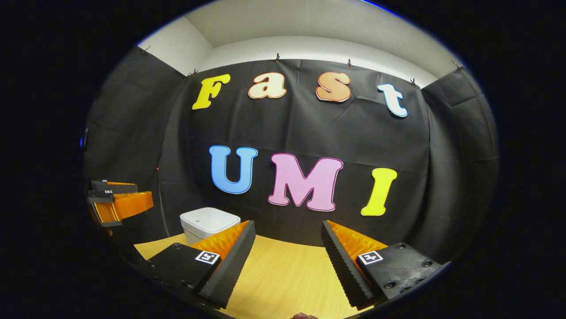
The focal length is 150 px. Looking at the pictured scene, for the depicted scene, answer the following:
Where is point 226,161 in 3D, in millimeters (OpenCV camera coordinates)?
(-313, -6, 727)

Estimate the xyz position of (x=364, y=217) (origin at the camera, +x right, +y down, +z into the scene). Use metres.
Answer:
(0.407, 0.316, 0.594)

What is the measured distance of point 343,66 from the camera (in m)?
0.546

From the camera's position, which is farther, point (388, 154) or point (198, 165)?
point (198, 165)

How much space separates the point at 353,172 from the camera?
591mm

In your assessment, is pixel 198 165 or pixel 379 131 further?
pixel 198 165

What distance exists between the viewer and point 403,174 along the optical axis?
1.746ft

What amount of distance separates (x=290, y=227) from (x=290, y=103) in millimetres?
706

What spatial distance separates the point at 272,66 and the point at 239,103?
311mm

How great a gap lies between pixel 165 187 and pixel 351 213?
1.094 m

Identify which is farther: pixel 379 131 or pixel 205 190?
pixel 205 190

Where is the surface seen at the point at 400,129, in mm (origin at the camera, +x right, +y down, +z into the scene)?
(583, -189, 520)

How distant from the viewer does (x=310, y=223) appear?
66.1 cm

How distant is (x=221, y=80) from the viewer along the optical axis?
696mm

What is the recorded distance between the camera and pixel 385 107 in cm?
52.4

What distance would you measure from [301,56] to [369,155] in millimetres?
711

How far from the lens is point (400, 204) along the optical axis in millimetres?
543

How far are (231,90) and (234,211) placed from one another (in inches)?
31.36

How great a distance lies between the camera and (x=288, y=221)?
27.00 inches

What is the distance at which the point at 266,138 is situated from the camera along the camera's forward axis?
0.667 m

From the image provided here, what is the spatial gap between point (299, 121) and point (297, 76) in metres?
0.283
